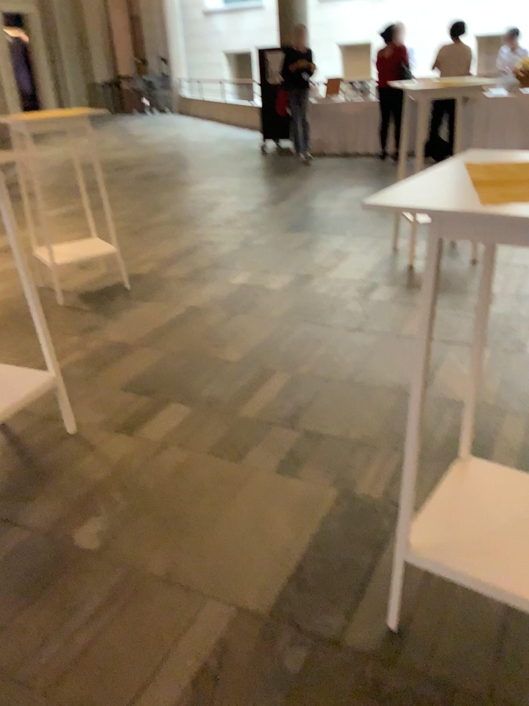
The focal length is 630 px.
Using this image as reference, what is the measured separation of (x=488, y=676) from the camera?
1.60m

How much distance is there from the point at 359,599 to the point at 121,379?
5.88 feet

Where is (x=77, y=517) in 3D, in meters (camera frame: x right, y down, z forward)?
(-0.67, 0.59, 2.25)

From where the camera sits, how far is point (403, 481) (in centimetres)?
224

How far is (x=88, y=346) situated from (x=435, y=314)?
2002 millimetres

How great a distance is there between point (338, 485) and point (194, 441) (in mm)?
670

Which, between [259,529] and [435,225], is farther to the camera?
[259,529]

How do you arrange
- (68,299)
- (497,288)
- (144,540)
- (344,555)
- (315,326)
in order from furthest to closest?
(68,299) → (497,288) → (315,326) → (144,540) → (344,555)

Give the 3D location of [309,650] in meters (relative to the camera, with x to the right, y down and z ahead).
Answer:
(0.12, 0.80, 1.70)

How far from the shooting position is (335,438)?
8.48 feet

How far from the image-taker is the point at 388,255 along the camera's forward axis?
185 inches

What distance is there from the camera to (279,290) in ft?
13.8

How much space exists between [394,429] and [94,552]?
1.27m

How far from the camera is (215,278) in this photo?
450cm

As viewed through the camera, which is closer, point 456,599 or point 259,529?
point 456,599

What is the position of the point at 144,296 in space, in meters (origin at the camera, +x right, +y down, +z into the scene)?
(-0.82, -0.38, 4.27)

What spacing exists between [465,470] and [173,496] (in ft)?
3.47

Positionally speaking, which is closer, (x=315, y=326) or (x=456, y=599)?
(x=456, y=599)

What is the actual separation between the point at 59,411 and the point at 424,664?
191cm

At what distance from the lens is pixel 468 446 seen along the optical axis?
2127 millimetres

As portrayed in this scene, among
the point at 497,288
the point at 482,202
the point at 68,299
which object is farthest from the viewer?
the point at 68,299

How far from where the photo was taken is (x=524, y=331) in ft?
11.1

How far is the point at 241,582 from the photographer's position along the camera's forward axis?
6.34ft
